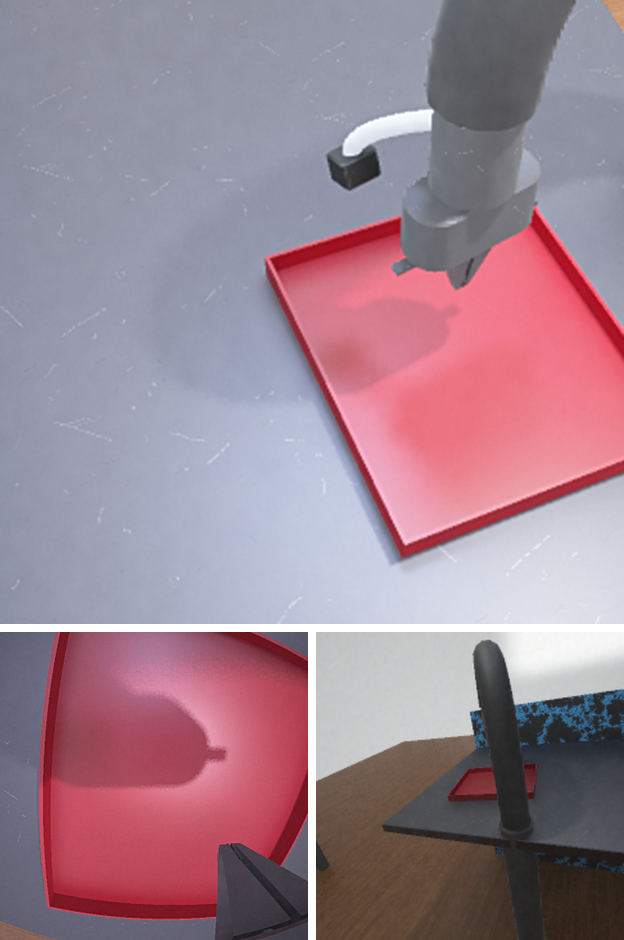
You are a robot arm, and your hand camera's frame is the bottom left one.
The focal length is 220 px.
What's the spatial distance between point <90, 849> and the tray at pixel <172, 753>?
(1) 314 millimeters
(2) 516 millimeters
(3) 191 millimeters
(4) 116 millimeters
(4)
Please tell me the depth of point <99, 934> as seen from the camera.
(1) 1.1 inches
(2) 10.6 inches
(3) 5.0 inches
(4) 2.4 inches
(2)
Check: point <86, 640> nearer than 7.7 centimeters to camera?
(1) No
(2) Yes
(1)
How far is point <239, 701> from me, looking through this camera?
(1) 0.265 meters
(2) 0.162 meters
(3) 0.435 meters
(2)
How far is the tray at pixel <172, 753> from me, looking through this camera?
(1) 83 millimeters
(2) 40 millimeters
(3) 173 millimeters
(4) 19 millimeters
(3)
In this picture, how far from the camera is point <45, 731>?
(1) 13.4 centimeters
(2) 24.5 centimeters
(1)
